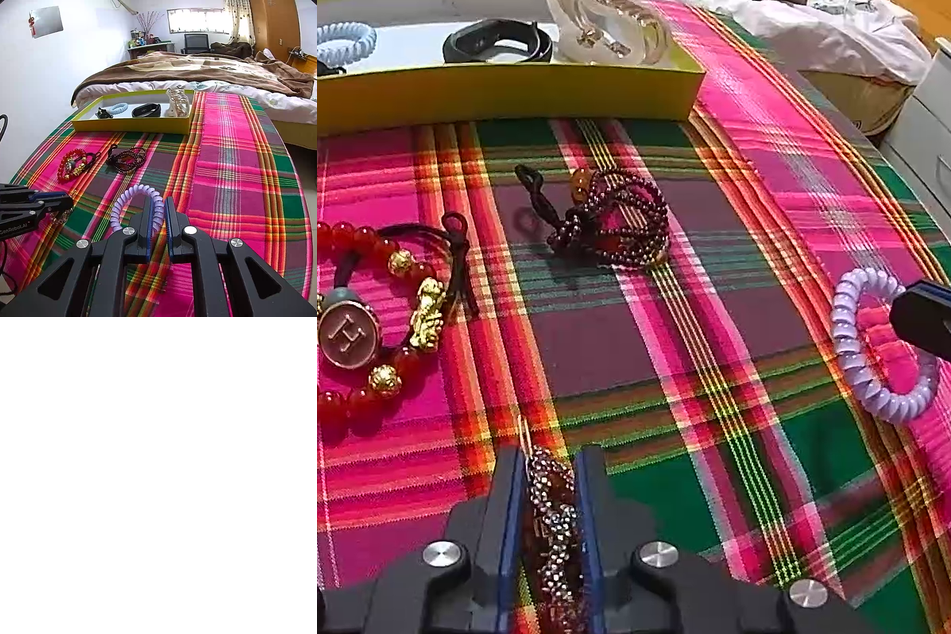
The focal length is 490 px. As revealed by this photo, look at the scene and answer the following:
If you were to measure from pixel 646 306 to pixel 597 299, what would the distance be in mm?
19

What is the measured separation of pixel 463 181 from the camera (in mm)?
187

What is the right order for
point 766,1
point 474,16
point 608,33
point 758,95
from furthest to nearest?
point 766,1, point 758,95, point 474,16, point 608,33

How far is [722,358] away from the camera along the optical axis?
17.4cm

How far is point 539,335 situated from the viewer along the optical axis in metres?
0.156

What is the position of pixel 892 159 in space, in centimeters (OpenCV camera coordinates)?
(62.9, -36.8, 100.6)

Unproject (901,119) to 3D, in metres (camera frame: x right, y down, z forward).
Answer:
(0.645, -0.456, 0.953)

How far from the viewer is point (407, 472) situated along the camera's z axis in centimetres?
11.7

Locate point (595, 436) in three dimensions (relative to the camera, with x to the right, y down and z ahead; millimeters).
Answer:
(-11, 35, 142)

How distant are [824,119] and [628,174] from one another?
0.765 feet

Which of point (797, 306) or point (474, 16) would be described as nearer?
point (797, 306)

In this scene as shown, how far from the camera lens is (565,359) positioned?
0.506 ft

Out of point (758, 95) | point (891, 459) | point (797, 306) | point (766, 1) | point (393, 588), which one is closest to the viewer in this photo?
point (393, 588)

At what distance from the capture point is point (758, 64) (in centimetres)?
37.6

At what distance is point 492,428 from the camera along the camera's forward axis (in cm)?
13.3

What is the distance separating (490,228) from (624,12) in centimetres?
16.2

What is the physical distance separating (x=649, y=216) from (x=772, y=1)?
890 mm

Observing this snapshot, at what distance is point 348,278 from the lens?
143 mm

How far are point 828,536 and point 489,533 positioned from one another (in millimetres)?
118

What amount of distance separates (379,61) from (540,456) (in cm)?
23.9

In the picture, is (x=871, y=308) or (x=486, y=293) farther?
(x=871, y=308)

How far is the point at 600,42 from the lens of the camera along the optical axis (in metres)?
0.266

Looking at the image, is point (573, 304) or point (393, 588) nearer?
point (393, 588)
